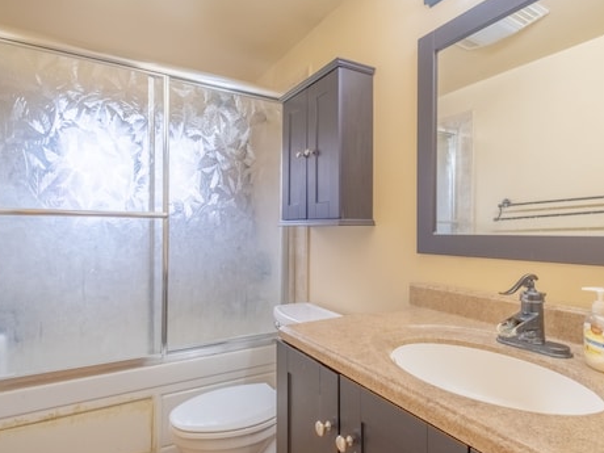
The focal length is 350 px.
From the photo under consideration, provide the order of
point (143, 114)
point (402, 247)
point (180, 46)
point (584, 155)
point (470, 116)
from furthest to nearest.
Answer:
1. point (180, 46)
2. point (143, 114)
3. point (402, 247)
4. point (470, 116)
5. point (584, 155)

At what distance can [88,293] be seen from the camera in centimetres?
158

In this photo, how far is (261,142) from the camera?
2.07m

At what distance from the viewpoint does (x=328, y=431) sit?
77 centimetres

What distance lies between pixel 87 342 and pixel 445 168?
1682 millimetres

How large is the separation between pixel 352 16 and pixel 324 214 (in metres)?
0.96

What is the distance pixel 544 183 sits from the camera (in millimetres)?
965

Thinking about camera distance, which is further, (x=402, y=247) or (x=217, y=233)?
(x=217, y=233)

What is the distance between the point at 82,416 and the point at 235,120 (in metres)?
1.62

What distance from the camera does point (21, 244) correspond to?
1.46 m

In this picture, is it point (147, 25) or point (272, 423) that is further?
point (147, 25)

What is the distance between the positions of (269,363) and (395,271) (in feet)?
3.32

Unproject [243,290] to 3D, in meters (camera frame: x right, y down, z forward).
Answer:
(-0.33, 0.37, 1.98)

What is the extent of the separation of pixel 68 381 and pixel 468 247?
1.69 metres

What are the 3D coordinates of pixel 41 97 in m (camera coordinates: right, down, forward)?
(-1.12, -0.55, 1.50)

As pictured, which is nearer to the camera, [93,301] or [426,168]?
[426,168]

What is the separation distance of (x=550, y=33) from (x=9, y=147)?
195 cm

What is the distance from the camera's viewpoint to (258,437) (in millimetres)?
1317

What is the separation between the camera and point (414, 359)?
0.90 m

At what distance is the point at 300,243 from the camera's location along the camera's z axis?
2.01 metres

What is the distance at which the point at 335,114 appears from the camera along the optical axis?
4.69ft

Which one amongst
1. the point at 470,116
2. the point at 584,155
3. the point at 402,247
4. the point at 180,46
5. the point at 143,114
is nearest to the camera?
the point at 584,155

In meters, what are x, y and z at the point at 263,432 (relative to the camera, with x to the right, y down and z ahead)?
(-0.15, 0.80, 1.33)
